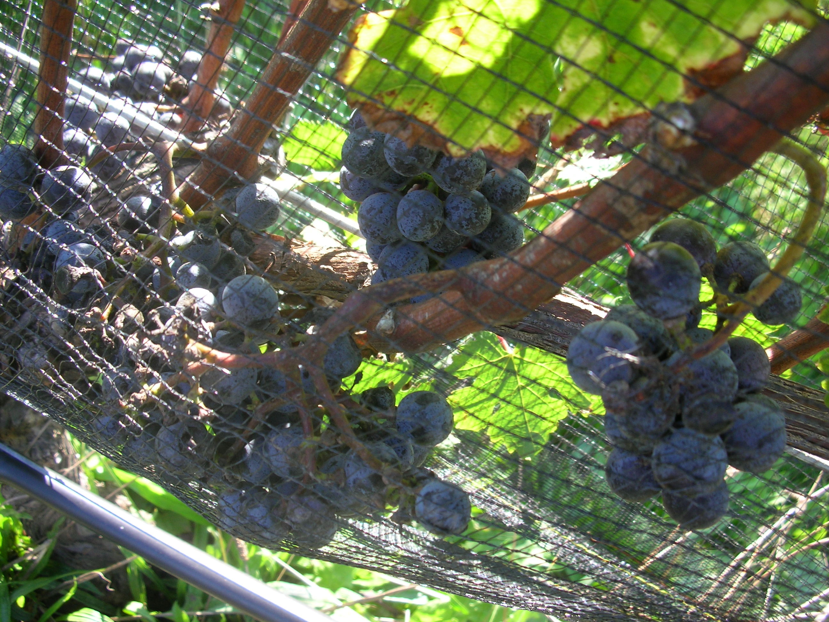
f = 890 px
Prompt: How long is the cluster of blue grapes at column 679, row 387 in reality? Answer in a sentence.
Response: I make the cluster of blue grapes at column 679, row 387 about 6.5 centimetres.

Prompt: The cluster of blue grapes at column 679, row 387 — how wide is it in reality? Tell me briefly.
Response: Just about 4.2 centimetres.

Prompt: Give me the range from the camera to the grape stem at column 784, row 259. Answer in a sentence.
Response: The grape stem at column 784, row 259 sits about 18.1 centimetres away.

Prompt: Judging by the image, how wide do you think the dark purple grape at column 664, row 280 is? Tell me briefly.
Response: Roughly 1.6 centimetres.

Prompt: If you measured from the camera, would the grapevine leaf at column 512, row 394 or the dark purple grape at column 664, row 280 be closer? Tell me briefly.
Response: Should be the dark purple grape.

